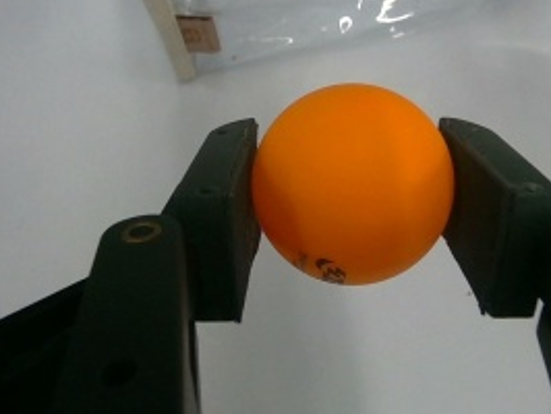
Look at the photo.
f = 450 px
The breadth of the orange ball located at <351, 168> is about 41 mm.
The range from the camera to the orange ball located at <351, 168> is 87 mm.
